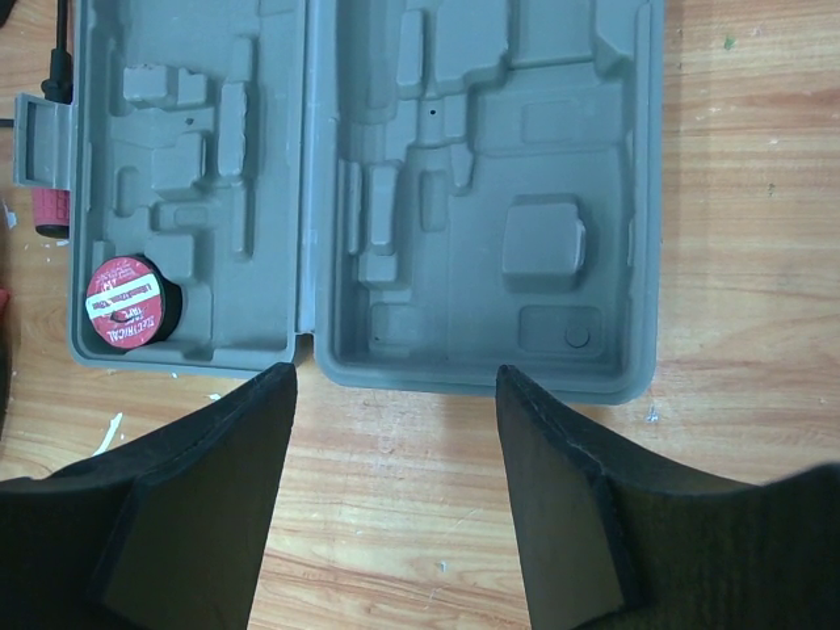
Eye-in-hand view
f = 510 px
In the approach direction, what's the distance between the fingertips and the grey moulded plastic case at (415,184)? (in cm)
Around 8.6 centimeters to go.
